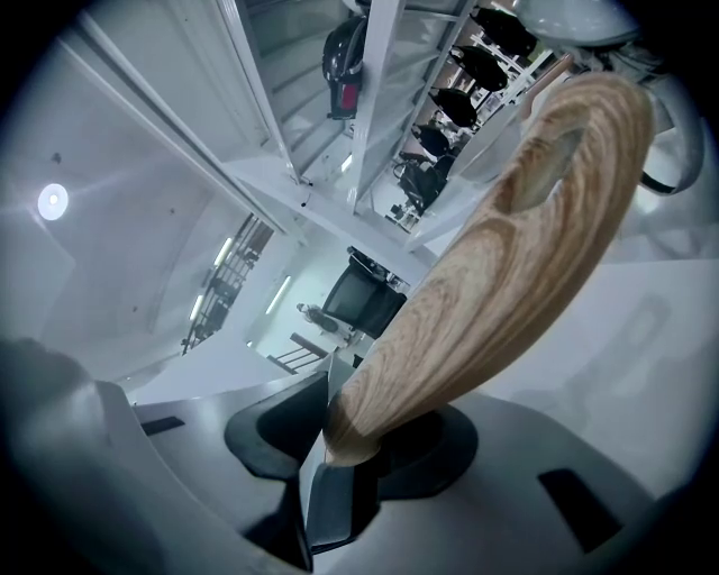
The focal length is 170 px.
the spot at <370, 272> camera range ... 53.4 in
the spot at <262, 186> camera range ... 44.2 in
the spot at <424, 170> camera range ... 36.6 in
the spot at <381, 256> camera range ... 44.0 in
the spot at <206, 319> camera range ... 135.4 in
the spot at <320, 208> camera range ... 41.5 in
